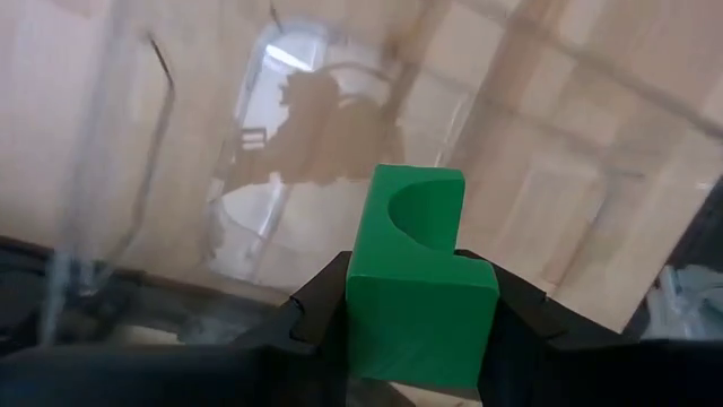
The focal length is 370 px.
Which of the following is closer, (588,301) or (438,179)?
(438,179)

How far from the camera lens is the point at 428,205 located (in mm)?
112

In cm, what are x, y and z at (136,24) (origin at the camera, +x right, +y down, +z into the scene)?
(-10.6, -8.5, 16.8)

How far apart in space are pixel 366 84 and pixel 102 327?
19.0 centimetres

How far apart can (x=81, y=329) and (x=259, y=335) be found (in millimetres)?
176

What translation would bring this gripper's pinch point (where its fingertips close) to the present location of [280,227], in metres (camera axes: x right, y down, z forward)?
(-0.058, -0.007, 0.098)

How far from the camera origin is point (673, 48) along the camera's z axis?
212 millimetres

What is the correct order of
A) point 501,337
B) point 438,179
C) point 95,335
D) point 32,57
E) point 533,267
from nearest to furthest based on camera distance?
point 501,337 → point 438,179 → point 32,57 → point 95,335 → point 533,267

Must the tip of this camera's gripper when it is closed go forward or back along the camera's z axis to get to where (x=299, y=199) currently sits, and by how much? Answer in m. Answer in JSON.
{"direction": "forward", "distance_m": 0.095}

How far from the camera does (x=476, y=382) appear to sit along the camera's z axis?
0.268ft

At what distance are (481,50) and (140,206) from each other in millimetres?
200

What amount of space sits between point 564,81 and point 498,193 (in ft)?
0.24

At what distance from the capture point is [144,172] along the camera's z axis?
18.8 centimetres

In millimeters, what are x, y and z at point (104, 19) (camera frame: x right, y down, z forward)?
(-119, -85, 165)

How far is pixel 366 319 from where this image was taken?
0.247ft

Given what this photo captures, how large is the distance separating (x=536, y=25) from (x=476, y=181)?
89mm

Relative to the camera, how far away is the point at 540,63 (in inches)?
7.97

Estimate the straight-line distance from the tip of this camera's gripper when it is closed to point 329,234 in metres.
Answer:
0.11

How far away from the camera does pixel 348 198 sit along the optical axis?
20.8 cm

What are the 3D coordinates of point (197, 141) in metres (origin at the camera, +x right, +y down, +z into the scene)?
(-0.086, -0.033, 0.187)

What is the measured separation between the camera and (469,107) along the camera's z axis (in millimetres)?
203

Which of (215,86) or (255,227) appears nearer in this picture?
(215,86)

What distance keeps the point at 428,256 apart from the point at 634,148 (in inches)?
8.67

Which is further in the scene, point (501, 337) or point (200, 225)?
point (200, 225)

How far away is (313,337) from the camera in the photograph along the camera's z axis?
0.197ft

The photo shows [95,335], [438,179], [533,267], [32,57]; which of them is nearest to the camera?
[438,179]

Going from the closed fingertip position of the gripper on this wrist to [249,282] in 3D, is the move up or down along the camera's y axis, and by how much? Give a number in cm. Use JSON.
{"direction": "down", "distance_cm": 2.5}
